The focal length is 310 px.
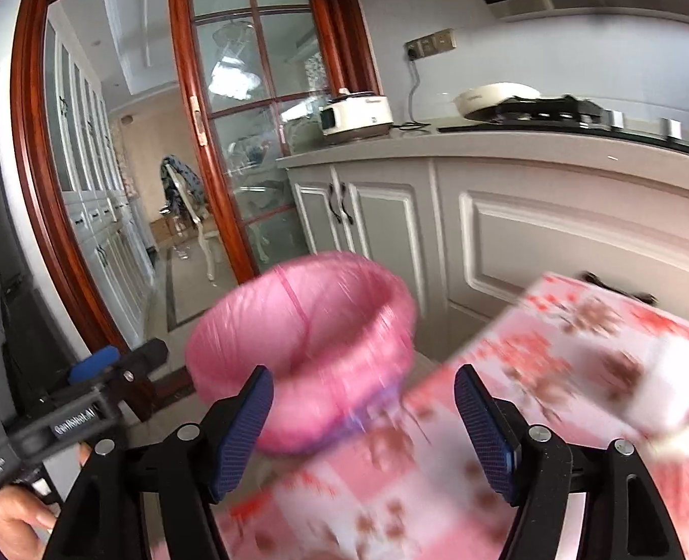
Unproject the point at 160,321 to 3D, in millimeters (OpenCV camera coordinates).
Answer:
(-1385, 291, 2031)

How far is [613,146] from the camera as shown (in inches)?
9.41

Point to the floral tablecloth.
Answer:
[487,490]

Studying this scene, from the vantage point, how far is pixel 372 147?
653mm

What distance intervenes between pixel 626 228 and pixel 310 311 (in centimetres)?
46.7

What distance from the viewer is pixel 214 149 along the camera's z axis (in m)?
1.124

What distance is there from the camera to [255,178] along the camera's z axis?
1.304m

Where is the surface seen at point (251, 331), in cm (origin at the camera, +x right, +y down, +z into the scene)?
(-12.9, 7.0, 41.3)

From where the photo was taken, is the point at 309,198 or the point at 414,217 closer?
the point at 414,217

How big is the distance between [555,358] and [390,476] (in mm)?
201

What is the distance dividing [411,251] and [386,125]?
0.666 metres

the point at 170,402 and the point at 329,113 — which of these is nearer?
the point at 329,113

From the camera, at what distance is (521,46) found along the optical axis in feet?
2.197

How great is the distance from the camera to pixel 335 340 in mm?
449

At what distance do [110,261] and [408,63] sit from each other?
1.976 m

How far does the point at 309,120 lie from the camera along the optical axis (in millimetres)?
1349

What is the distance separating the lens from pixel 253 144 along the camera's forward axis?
1247 mm

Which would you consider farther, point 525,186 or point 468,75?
point 468,75
